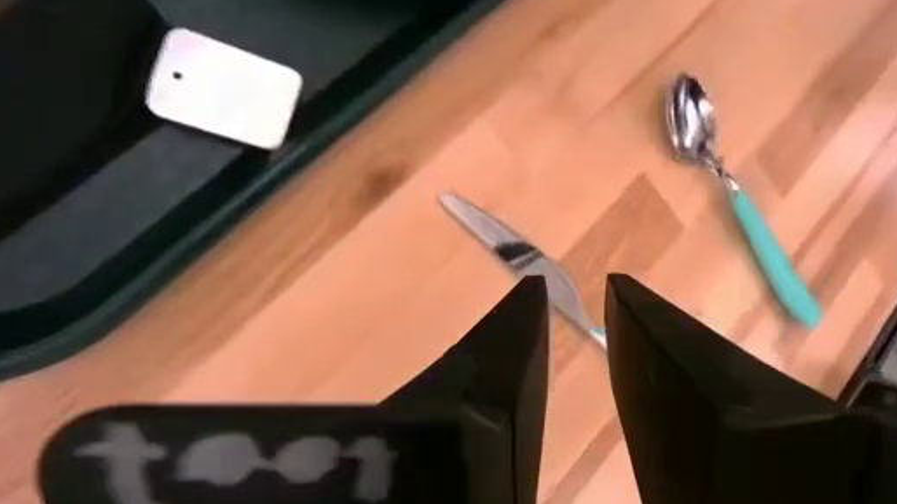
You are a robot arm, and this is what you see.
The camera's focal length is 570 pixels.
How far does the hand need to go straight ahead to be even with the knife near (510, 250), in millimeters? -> 174 millimeters
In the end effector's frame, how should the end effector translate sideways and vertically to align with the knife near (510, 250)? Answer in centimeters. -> left: 2.1 centimeters and down: 6.9 centimeters
